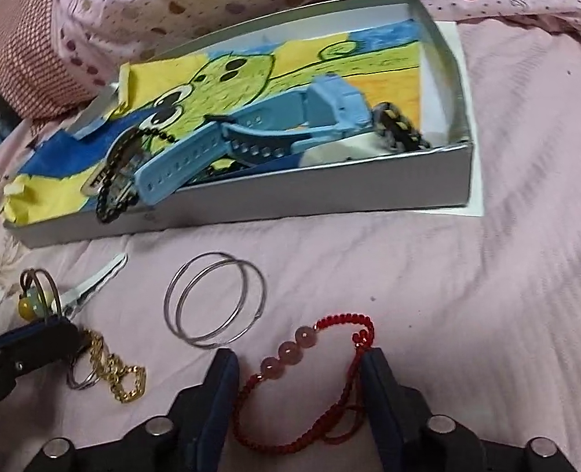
1. is the spot at [343, 67] nearer to camera compared to the spot at [141, 328]
No
2. Give me the depth of the spot at [556, 394]. No need to be exact.
8 cm from the camera.
3. Looking at this photo, what's the depth of the spot at [510, 282]? No need to be exact.
Maybe 11 cm.
4. Estimate how far from the lens the spot at [480, 59] is. No need to be exact.
21 cm, roughly.
5. the depth at the spot at [511, 401]? No need to be exact.
I'd estimate 8 cm.
6. Estimate the camera's range to the spot at [25, 149]. No need to be exact.
The camera is 43 cm from the spot at [25, 149].
